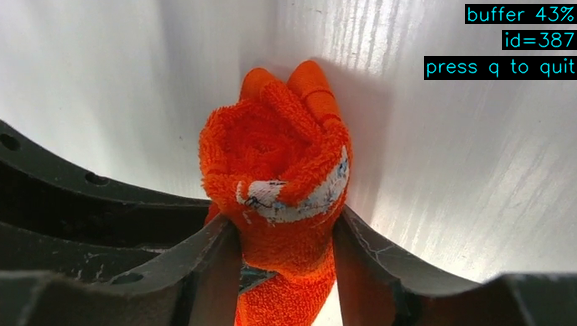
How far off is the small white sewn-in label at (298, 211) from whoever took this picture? The z-distance from the camera to the small white sewn-in label at (298, 211) is 11.2 centimetres.
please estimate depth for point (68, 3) Point (68, 3) lies at roughly 19.8 centimetres from the camera.
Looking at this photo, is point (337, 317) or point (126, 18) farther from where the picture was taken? As for point (337, 317) and point (126, 18), the farther away is point (337, 317).
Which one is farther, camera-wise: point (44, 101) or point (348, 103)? Of the pair point (44, 101) and point (348, 103), the one farther out is point (44, 101).
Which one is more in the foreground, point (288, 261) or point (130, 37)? Between point (288, 261) and point (130, 37), the one that comes first in depth is point (288, 261).
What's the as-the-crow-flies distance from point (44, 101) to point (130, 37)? Straight-line distance, point (44, 101) to point (130, 37): 12.6 centimetres.
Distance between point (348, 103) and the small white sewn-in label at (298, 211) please The straight-line distance between point (348, 103) and the small white sewn-in label at (298, 211) is 5.4 centimetres.
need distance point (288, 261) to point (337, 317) Straight-line distance, point (288, 261) to point (337, 317): 10.9 centimetres.
